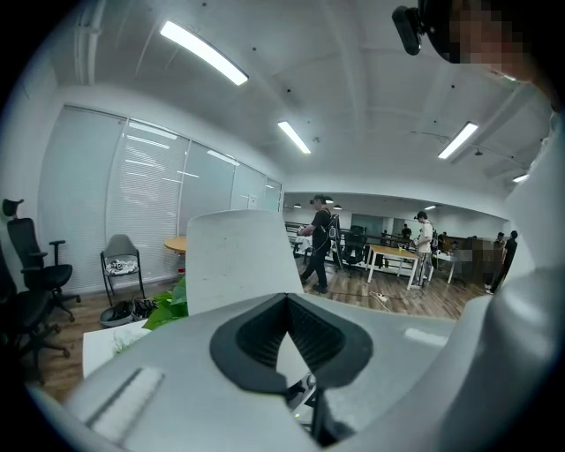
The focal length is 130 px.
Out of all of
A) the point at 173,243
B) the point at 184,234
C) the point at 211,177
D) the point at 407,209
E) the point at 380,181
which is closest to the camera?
the point at 173,243

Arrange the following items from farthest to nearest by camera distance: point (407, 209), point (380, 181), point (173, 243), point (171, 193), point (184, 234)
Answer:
1. point (407, 209)
2. point (380, 181)
3. point (184, 234)
4. point (171, 193)
5. point (173, 243)

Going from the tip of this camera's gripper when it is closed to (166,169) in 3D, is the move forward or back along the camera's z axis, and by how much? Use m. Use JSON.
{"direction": "forward", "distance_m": 1.400}

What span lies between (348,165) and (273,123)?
2263 mm

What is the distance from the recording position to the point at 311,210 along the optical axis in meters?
4.373

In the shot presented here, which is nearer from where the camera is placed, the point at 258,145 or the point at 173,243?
the point at 173,243

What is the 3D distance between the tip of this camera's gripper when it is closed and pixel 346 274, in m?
3.234

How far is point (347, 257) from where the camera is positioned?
9.264 ft

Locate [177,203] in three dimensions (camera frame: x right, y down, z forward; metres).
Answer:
(-1.657, -0.367, 1.752)

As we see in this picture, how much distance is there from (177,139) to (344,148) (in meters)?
3.791

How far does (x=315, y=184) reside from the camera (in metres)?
3.716

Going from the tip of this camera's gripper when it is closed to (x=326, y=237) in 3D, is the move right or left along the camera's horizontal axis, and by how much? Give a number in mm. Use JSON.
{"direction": "right", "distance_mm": 663}

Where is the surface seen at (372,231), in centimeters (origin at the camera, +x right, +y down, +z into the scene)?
(300.6, 16.7, 404.6)

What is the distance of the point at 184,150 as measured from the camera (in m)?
1.680

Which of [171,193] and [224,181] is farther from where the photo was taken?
[224,181]

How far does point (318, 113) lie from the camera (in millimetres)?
2355

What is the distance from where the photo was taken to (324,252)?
2.081 m

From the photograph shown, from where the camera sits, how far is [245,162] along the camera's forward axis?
2.797 metres

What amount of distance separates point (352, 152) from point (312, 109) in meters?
1.644

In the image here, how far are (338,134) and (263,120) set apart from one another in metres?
1.839

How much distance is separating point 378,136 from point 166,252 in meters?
4.888

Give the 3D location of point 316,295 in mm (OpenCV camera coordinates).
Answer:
(511, 1071, 1912)

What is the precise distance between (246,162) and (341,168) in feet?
8.330

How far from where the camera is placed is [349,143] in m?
2.935

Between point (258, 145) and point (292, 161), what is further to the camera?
point (292, 161)

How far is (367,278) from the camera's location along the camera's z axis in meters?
2.615

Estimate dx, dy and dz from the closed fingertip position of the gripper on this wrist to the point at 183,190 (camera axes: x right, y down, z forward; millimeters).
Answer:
(-1612, -640, 1683)
